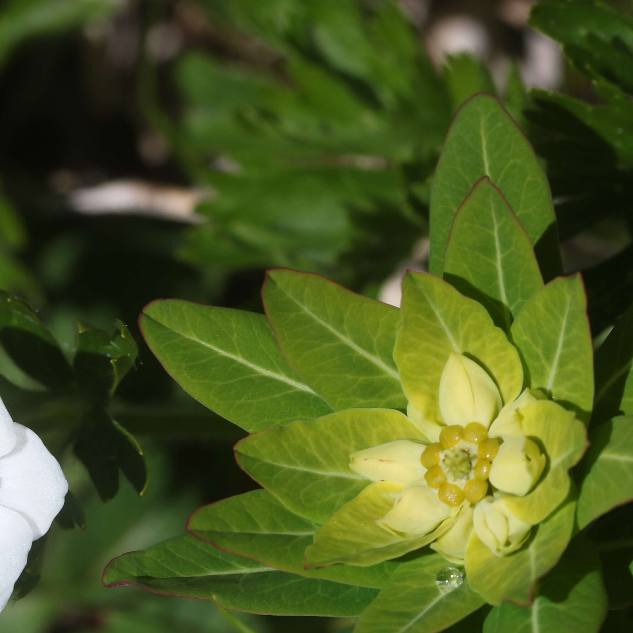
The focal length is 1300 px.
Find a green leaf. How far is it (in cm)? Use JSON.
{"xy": [231, 580], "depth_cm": 16.3}
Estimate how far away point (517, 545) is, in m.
0.153
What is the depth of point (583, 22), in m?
0.196
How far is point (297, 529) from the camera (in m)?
0.163
